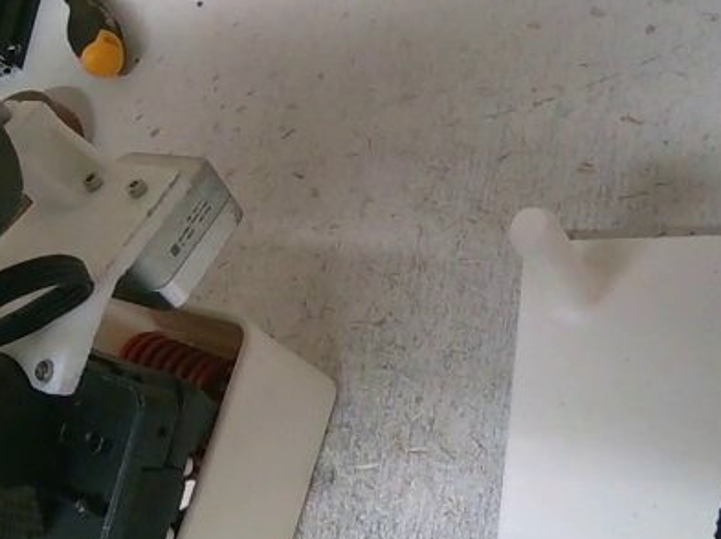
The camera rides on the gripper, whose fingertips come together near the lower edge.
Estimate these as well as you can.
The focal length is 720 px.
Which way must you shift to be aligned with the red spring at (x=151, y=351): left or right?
left
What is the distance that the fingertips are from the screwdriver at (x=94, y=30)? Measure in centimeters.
approx. 38.9 centimeters
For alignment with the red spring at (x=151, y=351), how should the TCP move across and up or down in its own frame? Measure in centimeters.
8.8 centimeters left and 8.5 centimeters down
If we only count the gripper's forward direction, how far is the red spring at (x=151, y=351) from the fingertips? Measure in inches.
approx. 6.6 inches
